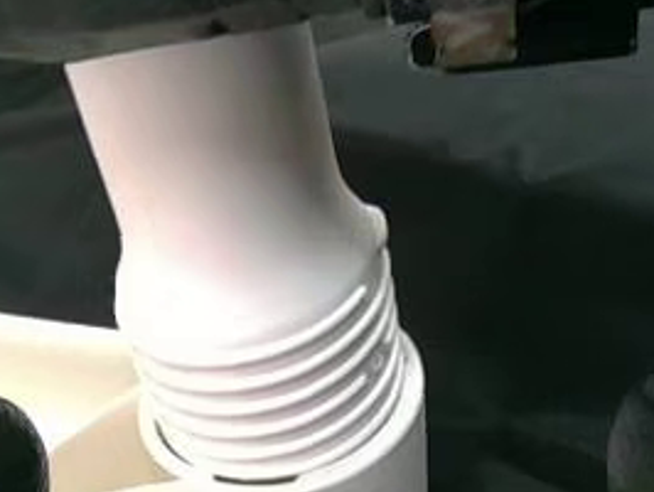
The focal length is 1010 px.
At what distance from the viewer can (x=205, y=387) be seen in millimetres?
164

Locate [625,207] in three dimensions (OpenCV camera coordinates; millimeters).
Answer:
(77, -9, 268)

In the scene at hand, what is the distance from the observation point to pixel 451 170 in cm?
29.2

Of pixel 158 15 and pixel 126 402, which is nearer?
pixel 158 15

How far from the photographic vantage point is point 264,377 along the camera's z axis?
163 mm

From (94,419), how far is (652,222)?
150 mm

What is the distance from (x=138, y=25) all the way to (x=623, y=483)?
2.62 inches

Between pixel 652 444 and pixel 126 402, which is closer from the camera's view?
pixel 652 444

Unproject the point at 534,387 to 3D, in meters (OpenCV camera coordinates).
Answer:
(0.044, 0.031, 0.218)

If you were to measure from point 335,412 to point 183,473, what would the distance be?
31 millimetres

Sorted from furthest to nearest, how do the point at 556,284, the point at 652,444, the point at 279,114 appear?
the point at 556,284 → the point at 279,114 → the point at 652,444

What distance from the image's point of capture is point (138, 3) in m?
0.100

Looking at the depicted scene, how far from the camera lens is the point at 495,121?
31.1cm

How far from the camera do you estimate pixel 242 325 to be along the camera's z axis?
161mm

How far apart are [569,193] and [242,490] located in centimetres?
14.5

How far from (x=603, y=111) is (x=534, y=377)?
116 millimetres

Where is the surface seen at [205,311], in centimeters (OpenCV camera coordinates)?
(-2.0, 1.1, 16.2)

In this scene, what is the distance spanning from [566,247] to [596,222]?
0.52 inches

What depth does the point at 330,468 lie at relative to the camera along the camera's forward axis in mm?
170

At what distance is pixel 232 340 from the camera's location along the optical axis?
0.530ft

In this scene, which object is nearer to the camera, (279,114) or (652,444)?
(652,444)

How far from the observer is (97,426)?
0.192 m

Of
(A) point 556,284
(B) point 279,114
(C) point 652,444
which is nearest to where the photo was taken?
(C) point 652,444
